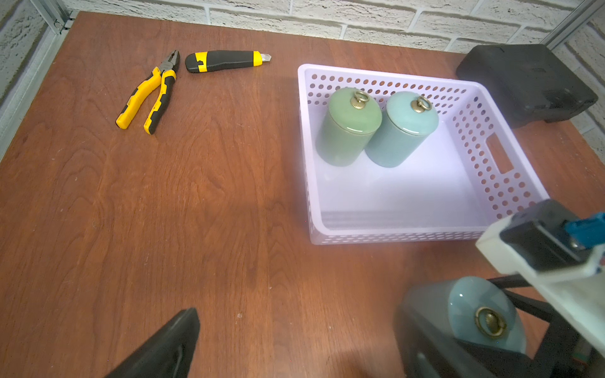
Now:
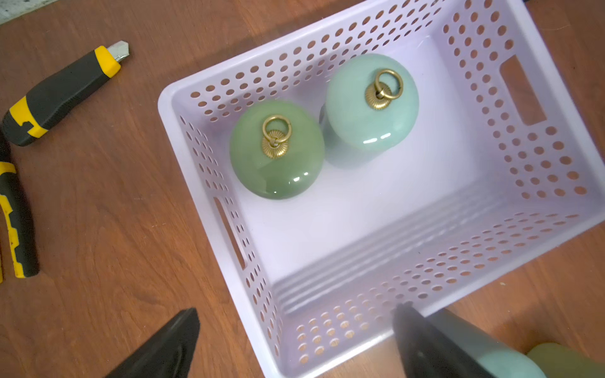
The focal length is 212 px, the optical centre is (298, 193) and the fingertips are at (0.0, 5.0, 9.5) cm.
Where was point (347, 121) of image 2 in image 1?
[398, 112]
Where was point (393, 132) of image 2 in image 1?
[422, 125]
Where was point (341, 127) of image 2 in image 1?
[393, 114]
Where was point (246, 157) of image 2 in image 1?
[340, 102]
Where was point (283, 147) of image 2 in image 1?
[362, 105]
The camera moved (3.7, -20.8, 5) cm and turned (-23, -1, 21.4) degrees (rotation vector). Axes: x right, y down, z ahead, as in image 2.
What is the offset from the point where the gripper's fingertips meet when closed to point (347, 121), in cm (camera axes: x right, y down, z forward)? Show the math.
Same point in image 1: (398, 112)
Lens distortion: small
With the camera's turn undone = (398, 112) rotated by (23, 1, -21.4) degrees = (369, -60)
Shift in y = -60 - 121 = -181 px
Pixels from centre = -60 - 193 = -253 px
Depth = (focal length · move down - pixels from centre · move ahead) / shift = (212 · (-20.8) - (-253) · 5) / (-181) = (-4409.6 - (-1265)) / (-181) = -3144.6 / (-181) = 17.4 cm
Right of the camera ≈ 4.0 cm
Down from the camera ≈ -5.6 cm
Offset = (right, down, depth) - fingertips = (4.0, -5.6, 17.4) - (0.0, 5.0, 9.5) = (4.0, -10.6, 7.9) cm
If I closed now, would that point be between the fingertips? no
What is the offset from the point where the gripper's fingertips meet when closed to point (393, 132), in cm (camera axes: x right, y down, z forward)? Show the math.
Same point in image 1: (422, 125)
Lens distortion: small
With the camera's turn undone = (422, 125) rotated by (23, 1, -21.4) degrees = (404, -52)
Shift in y = -52 - 132 = -184 px
Pixels from centre = -52 - 193 = -245 px
Depth = (focal length · move down - pixels from centre · move ahead) / shift = (212 · (-20.8) - (-245) · 5) / (-184) = (-4409.6 - (-1225)) / (-184) = -3184.6 / (-184) = 17.3 cm
Right of the camera ≈ 7.7 cm
Down from the camera ≈ -4.7 cm
Offset = (right, down, depth) - fingertips = (7.7, -4.7, 17.3) - (0.0, 5.0, 9.5) = (7.7, -9.7, 7.8) cm
If I closed now, would that point be between the fingertips? no
